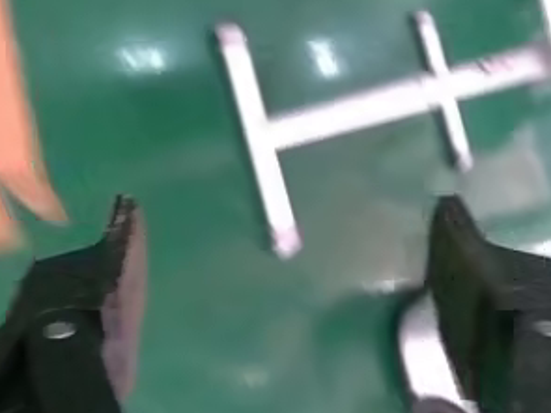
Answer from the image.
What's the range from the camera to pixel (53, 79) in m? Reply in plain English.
It's roughly 1.48m from the lens.
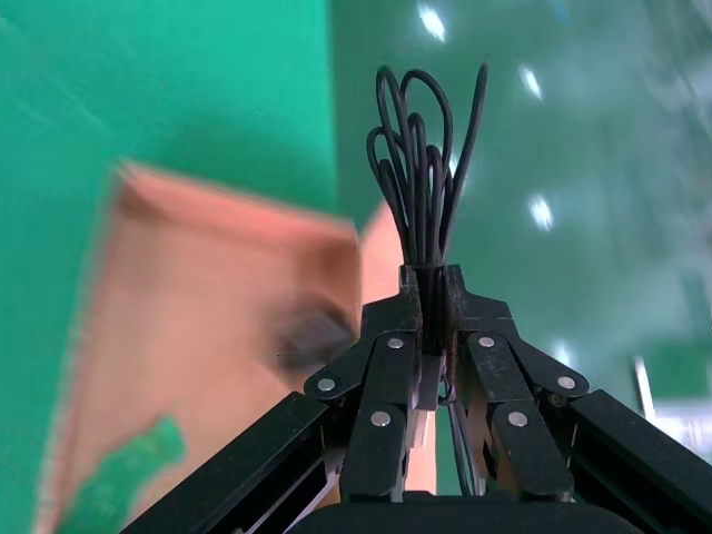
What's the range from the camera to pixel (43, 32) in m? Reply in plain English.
It's roughly 0.36m from the lens.
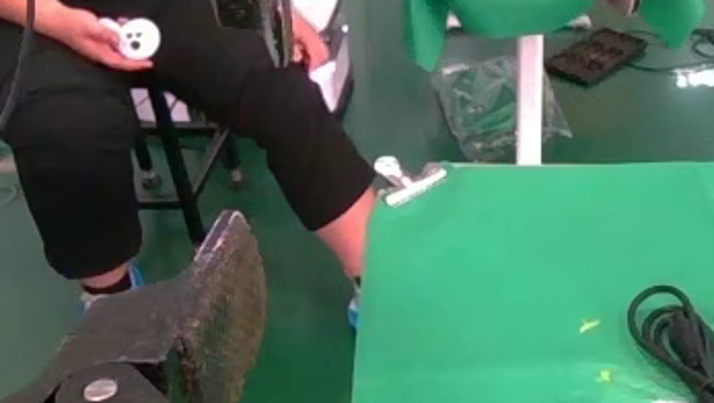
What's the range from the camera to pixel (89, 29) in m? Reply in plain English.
It's roughly 1.18m from the lens.
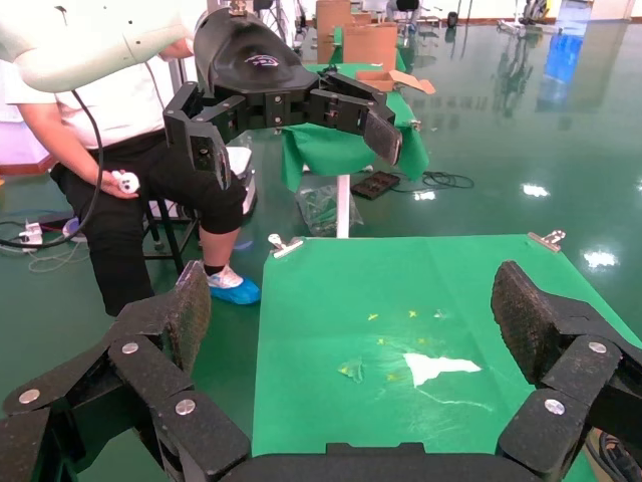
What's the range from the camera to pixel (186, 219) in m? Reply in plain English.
It's roughly 2.16m from the lens.
